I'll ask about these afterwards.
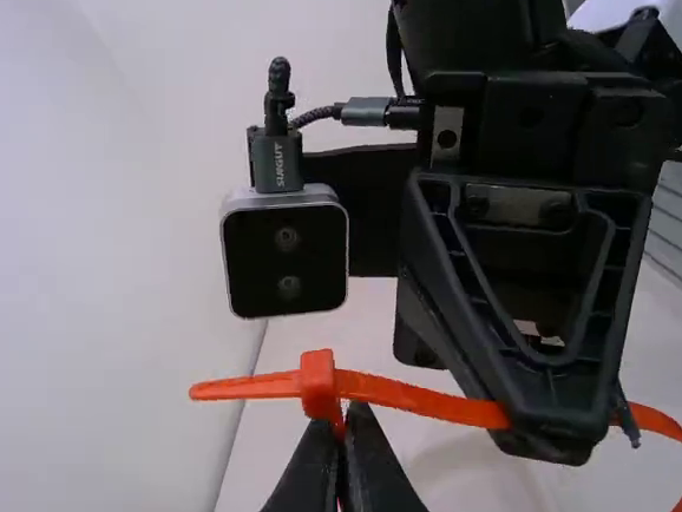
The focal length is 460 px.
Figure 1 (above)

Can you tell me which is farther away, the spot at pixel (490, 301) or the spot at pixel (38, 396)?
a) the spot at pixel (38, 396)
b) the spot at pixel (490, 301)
a

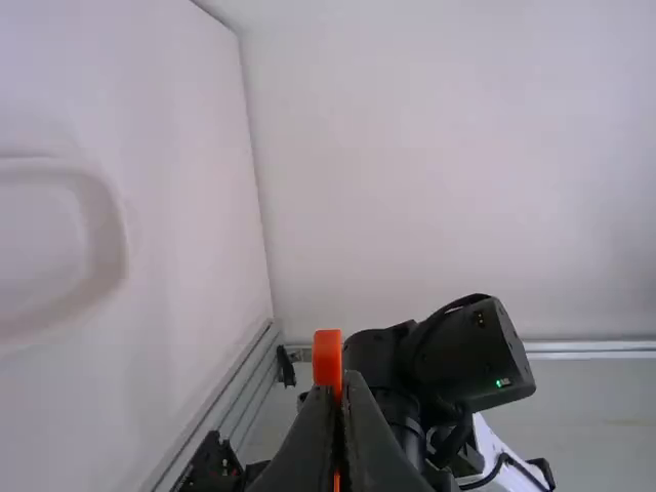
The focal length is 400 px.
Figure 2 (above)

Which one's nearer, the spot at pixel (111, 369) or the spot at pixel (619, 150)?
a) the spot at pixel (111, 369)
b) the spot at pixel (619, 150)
a

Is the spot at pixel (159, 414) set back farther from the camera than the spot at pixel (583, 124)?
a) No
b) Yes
a

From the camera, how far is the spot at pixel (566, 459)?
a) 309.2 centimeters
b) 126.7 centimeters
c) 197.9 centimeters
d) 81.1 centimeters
d

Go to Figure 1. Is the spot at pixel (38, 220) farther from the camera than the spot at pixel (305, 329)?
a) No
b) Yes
a

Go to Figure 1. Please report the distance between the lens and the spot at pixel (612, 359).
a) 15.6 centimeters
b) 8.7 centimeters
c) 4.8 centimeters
b

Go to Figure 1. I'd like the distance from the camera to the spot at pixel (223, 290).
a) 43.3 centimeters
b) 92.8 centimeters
b

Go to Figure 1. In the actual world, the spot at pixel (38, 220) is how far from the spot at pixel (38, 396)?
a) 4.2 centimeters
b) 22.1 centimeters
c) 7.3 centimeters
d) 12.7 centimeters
b

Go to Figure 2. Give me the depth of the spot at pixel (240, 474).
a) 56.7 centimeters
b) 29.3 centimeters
a

